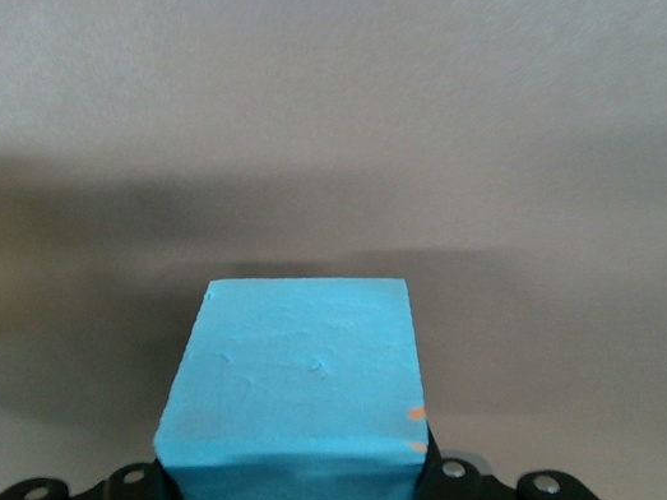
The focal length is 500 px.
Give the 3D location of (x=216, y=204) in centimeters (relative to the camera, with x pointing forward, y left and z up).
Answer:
(21.7, 5.1, 2.0)

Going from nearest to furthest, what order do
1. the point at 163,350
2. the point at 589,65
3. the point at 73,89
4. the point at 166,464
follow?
the point at 166,464
the point at 589,65
the point at 73,89
the point at 163,350

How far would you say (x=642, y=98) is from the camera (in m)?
0.186

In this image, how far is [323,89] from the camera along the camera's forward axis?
199mm

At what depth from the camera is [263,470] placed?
4.62 inches

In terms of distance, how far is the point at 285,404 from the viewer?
12.3 cm

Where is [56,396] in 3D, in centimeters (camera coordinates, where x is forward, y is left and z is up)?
(25.7, 14.3, -7.5)

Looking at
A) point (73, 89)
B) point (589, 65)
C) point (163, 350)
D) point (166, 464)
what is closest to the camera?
point (166, 464)

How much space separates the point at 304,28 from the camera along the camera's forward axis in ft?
0.632

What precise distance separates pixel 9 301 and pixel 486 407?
23.6cm

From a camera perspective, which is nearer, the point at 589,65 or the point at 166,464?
the point at 166,464

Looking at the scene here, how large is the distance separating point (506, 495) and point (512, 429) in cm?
13.4

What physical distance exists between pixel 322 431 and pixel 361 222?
112mm

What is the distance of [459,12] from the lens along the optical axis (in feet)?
0.606

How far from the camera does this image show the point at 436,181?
8.06 inches

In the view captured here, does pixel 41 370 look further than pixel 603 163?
Yes

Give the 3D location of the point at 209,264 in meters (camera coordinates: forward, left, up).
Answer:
(0.226, 0.056, -0.007)

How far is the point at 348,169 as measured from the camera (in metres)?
0.207

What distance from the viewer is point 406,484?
4.67 inches

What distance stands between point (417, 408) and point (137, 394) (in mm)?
180

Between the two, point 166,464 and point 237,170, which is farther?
point 237,170

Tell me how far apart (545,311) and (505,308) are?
0.017 m

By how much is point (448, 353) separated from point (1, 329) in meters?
0.220
